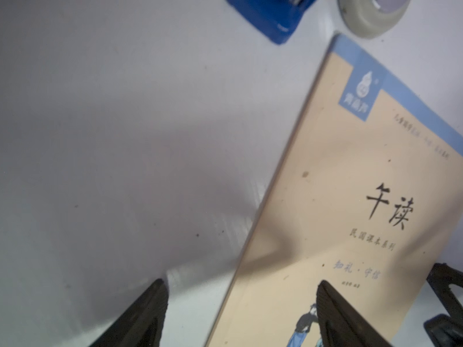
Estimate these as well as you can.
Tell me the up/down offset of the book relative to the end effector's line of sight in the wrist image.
I'd say 39 millimetres up.

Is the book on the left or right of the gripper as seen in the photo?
My answer: right.

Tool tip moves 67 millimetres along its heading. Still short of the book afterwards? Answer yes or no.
No

